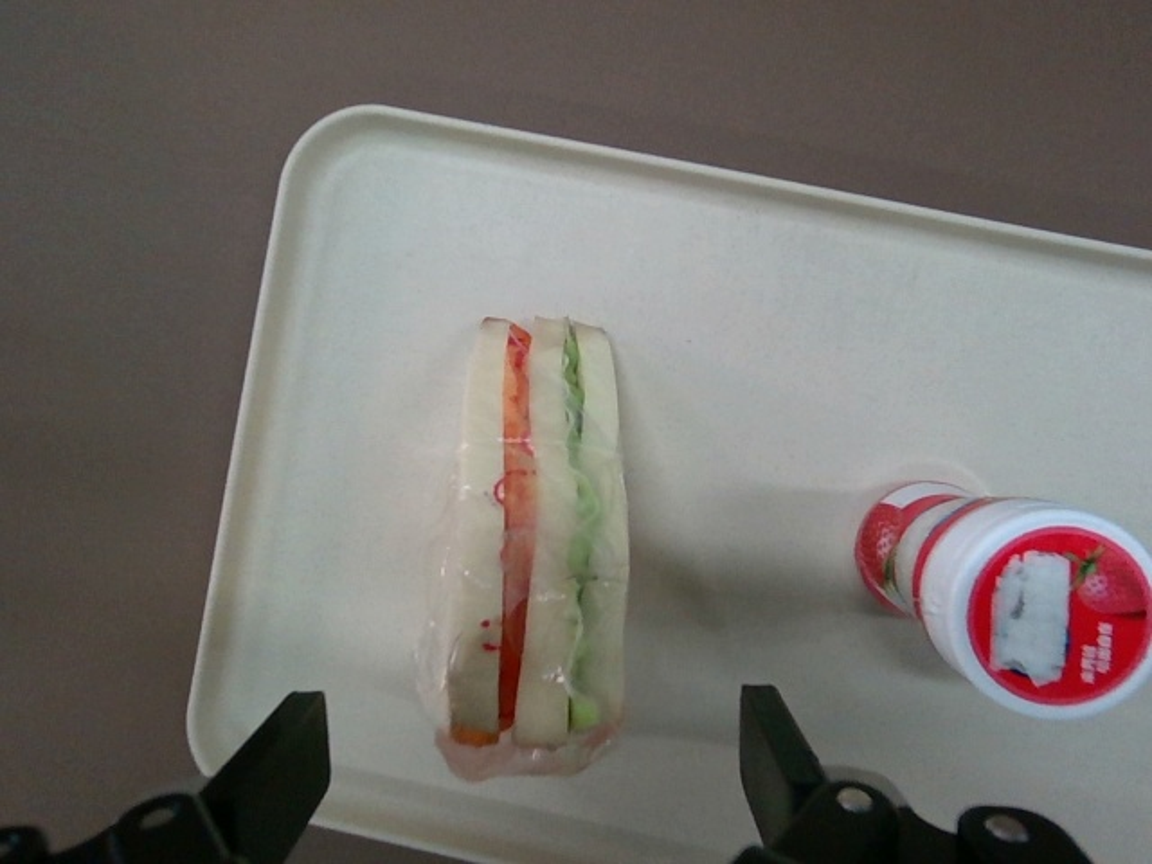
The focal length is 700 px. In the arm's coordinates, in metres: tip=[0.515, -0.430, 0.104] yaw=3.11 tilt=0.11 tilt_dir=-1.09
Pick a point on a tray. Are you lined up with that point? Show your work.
Tray: at (825, 350)
Where the gripper would land: (529, 666)
Gap right in the picture: about 0.098 m
Gap up in the picture: about 0.079 m
Picture right, in the arm's axes = (cos(yaw), sin(yaw)) = (cos(3.11), sin(3.11)) = (-1.000, 0.032)
Picture up, in the arm's axes = (-sin(yaw), cos(yaw)) = (-0.032, -1.000)
Move = gap right * picture right + gap up * picture up = 0.098 * (-1.000, 0.032) + 0.079 * (-0.032, -1.000) = (-0.101, -0.076) m
New position = tip + move = (0.515, -0.430) + (-0.101, -0.076) = (0.414, -0.506) m
Length of the move = sqrt((-0.101)^2 + (-0.076)^2) = 0.126 m
Lined up (within 0.02 m)? 0.126 >= 0.02, so no
